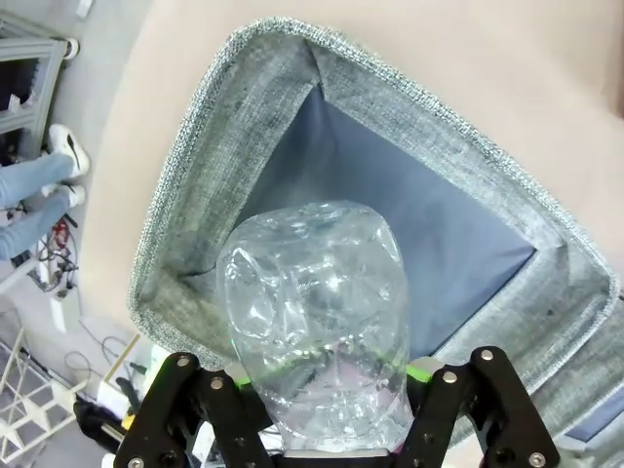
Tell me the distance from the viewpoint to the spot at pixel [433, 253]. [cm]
25.4 cm
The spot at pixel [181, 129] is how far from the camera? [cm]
16.1 cm
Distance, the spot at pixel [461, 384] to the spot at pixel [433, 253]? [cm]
16.6 cm
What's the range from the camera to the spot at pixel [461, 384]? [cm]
9.7 cm
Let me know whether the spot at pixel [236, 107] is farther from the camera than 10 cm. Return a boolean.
true
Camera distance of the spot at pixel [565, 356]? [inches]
7.8 in
